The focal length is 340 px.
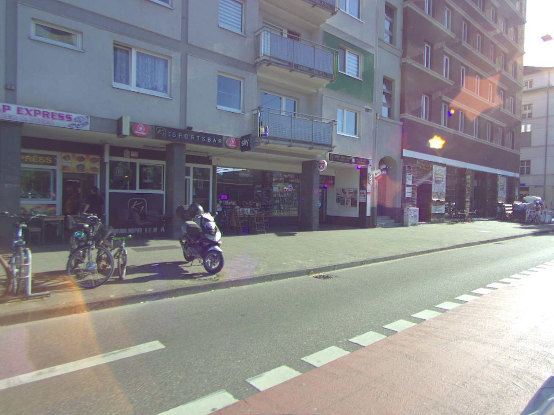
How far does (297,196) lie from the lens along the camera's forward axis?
1811 centimetres

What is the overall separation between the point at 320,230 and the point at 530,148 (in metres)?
40.4

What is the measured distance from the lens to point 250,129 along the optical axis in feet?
42.7

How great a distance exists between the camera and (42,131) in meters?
10.5

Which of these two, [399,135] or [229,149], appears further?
[399,135]

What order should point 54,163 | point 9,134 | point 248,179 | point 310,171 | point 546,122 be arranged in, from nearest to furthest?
point 9,134 → point 54,163 → point 310,171 → point 248,179 → point 546,122

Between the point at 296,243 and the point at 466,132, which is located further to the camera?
the point at 466,132

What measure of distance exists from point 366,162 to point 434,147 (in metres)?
7.21

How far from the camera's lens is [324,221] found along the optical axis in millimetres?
20060

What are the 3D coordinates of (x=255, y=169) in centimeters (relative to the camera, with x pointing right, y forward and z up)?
(-115, 1811, 192)

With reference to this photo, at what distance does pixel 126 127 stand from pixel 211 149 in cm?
416

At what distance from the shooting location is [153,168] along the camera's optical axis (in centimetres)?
1358

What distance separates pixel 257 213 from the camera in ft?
44.6

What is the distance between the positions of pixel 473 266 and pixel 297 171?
10.8m

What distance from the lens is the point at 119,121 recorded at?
10100 mm

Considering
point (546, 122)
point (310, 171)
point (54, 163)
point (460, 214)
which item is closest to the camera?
point (54, 163)

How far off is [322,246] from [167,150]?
6.18m

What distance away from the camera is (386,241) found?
12272 millimetres

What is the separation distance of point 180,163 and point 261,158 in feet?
17.7

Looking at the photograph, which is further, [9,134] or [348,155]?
[348,155]

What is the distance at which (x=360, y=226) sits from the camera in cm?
1805

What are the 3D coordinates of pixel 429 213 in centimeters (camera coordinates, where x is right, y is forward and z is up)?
(986, 2195, -38)

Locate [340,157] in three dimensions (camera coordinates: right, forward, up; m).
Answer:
(2.98, 15.92, 2.23)
